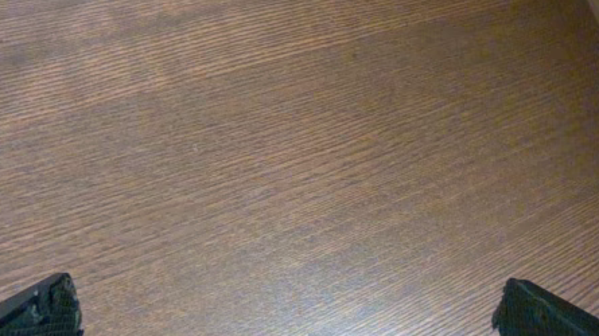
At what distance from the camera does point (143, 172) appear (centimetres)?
27.2
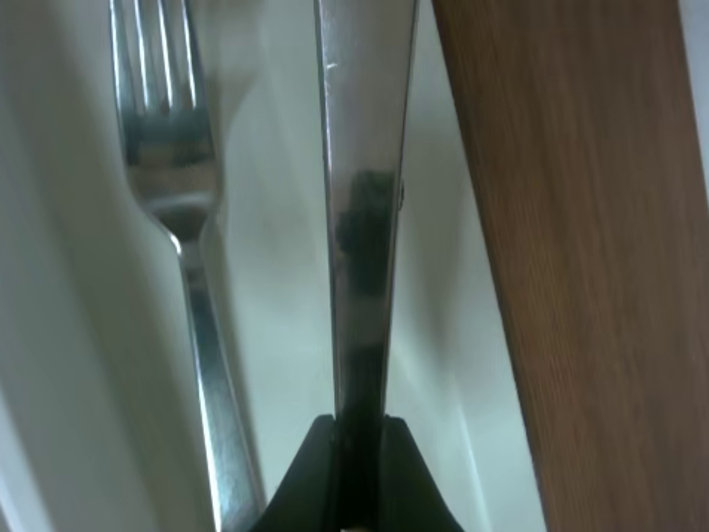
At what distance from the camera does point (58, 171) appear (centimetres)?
13.0
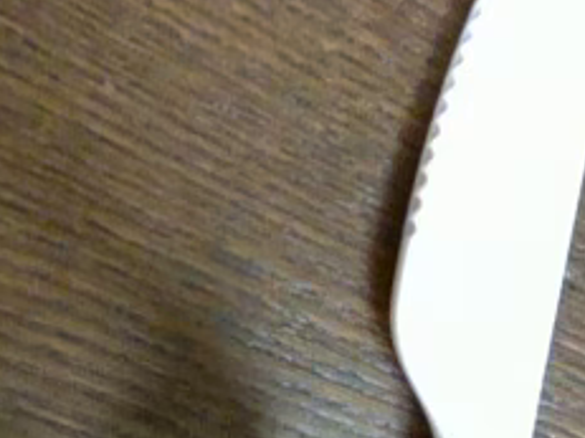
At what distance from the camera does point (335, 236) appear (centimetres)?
10.1
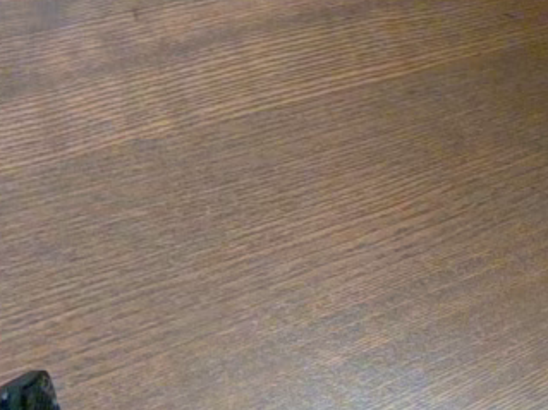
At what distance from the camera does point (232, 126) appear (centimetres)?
30.3
